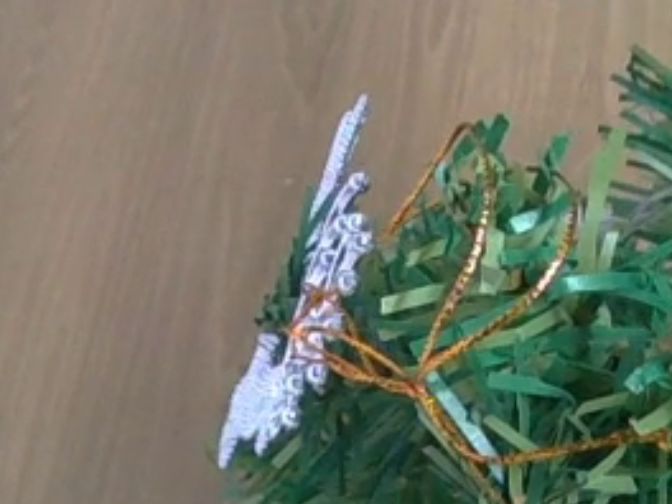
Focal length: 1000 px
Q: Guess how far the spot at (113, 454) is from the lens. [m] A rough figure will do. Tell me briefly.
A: Relative to the camera, the spot at (113, 454) sits at a depth of 0.45m.
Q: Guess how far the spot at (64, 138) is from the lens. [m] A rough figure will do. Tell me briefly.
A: Relative to the camera, the spot at (64, 138) sits at a depth of 0.53m.
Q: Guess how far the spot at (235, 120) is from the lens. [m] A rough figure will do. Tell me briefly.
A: Relative to the camera, the spot at (235, 120) sits at a depth of 0.50m.
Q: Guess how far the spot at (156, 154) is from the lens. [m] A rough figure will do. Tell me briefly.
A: Relative to the camera, the spot at (156, 154) sits at a depth of 0.51m.
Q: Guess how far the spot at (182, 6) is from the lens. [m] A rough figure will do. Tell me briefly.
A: Relative to the camera, the spot at (182, 6) sits at a depth of 0.54m.
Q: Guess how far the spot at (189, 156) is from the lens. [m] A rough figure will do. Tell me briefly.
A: Relative to the camera, the spot at (189, 156) sits at a depth of 0.50m.
